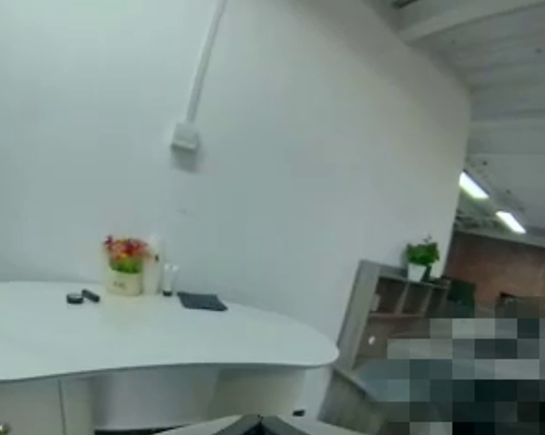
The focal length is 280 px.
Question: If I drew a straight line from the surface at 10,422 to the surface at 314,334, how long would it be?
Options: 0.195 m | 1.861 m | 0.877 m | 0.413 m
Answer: 0.877 m

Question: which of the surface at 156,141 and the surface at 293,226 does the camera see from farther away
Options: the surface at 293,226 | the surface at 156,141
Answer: the surface at 293,226

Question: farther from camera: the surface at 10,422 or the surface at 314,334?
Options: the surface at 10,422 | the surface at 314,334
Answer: the surface at 314,334

